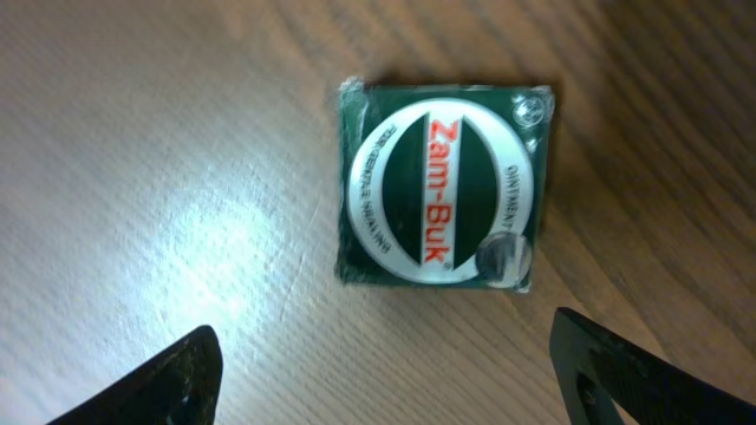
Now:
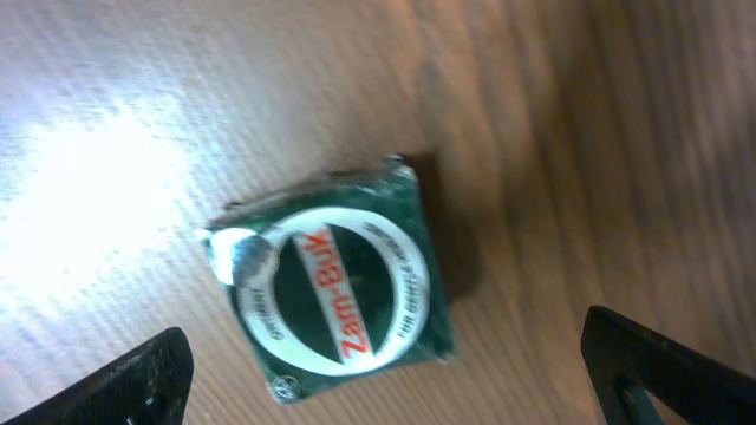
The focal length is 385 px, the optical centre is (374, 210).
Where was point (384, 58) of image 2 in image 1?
[289, 97]
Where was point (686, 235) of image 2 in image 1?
[658, 162]
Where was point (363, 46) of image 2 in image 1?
[269, 94]
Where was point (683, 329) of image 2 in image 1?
[704, 264]
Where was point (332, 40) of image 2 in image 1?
[243, 98]
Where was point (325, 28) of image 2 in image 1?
[235, 91]
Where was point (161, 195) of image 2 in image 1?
[155, 264]
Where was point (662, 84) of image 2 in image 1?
[558, 26]
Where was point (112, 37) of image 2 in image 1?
[89, 153]
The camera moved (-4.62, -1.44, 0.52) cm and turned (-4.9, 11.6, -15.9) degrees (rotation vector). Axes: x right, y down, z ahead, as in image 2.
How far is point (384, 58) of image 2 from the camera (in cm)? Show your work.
Match in image 1: (289, 97)
Lens distortion: small
Without the rotation = (289, 97) rotated by (4.9, -11.6, 15.9) degrees = (242, 20)
Shift in x = 242 - 384 = -142 px
Pixels from centre = 242 - 374 = -132 px
Depth = (focal length × move right - pixels from centre × move ahead) / shift = (385 × (-4.62) - (-132) × 0.52) / (-142) = (-1778.7 - (-68.64)) / (-142) = -1710.06 / (-142) = 12.0 cm
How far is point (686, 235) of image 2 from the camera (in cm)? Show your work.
Match in image 1: (658, 162)
Lens distortion: small
Without the rotation = (658, 162) rotated by (4.9, -11.6, 15.9) degrees = (560, 197)
Shift in x = 560 - 686 = -126 px
Pixels from centre = 560 - 374 = 186 px
Depth = (focal length × move right - pixels from centre × move ahead) / shift = (385 × (-4.62) - 186 × 0.52) / (-126) = (-1778.7 - 96.72) / (-126) = -1875.42 / (-126) = 14.9 cm
